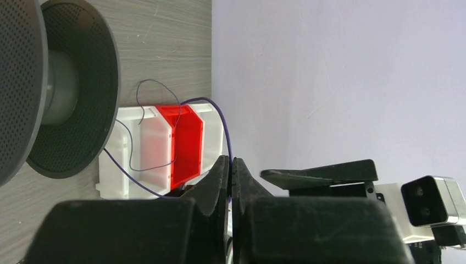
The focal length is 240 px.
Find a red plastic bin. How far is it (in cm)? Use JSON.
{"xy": [187, 133], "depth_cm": 60.9}
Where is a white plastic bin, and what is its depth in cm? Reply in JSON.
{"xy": [151, 133], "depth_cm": 49.9}
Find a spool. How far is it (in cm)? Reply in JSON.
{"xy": [60, 65], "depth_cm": 23.0}
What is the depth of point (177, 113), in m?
0.548
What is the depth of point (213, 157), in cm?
72.5
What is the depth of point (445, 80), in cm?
55.4
